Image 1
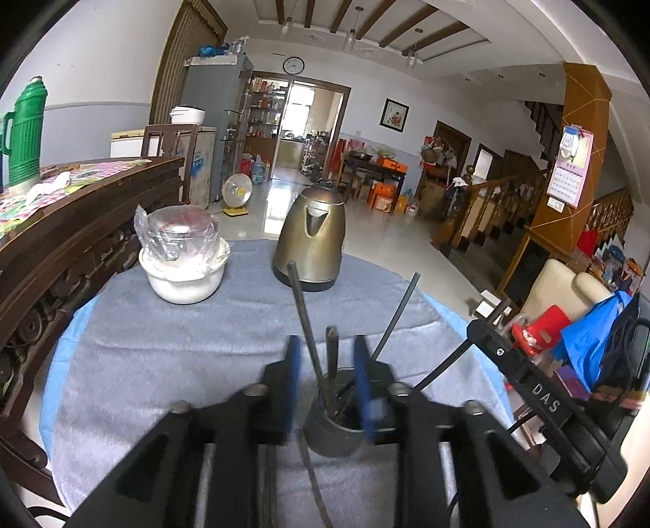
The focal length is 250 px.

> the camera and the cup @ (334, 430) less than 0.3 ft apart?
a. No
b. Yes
a
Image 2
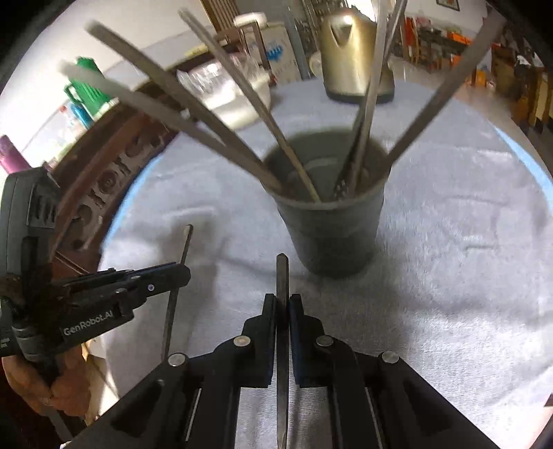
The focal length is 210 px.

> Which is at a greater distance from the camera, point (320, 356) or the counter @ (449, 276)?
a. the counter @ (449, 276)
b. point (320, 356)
a
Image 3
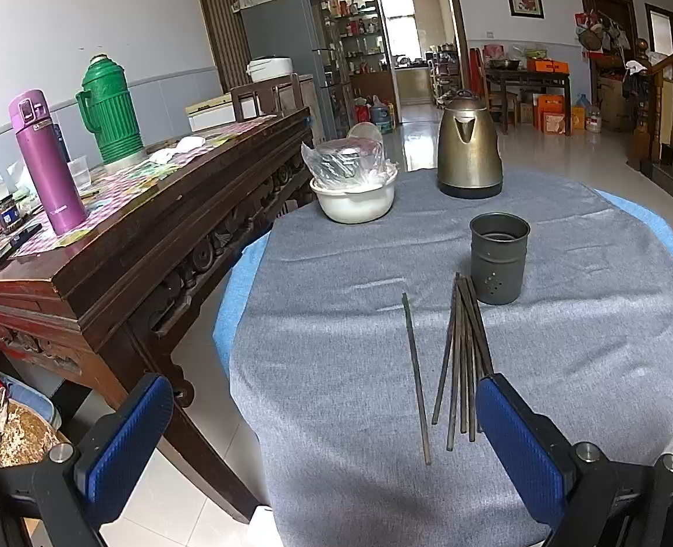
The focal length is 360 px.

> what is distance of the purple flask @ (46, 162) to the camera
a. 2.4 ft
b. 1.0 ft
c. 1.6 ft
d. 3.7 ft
b
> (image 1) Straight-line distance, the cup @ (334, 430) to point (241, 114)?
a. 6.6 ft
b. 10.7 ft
b
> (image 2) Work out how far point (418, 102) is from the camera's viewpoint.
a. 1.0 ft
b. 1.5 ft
a
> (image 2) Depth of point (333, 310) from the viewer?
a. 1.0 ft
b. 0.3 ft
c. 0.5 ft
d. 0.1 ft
c
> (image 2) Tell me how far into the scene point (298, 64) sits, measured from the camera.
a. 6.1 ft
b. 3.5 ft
a
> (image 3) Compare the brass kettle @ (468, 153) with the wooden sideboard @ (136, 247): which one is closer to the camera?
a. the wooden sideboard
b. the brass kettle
a
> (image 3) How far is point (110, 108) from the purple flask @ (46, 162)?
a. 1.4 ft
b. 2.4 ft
a
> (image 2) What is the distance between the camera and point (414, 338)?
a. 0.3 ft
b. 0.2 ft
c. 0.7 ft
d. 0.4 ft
d
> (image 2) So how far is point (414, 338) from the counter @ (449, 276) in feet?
0.2 ft
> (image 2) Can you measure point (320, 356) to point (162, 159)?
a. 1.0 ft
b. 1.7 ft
b
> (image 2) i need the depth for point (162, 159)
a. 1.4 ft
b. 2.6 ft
a
